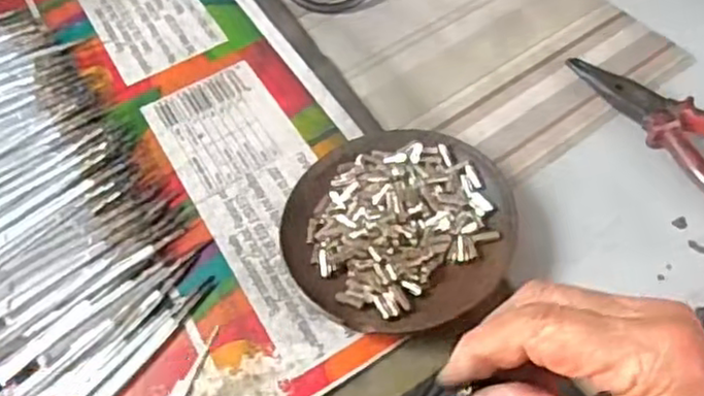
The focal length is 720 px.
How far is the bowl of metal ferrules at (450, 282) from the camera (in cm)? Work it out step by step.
Edges: (279, 232), (518, 232)
Real size ≈ 12.2 cm
Size in pixels = 518 − 279 = 239 px
Depth = focal length × real size / size in pixels = 720 × 12.2 / 239 = 36.8 cm
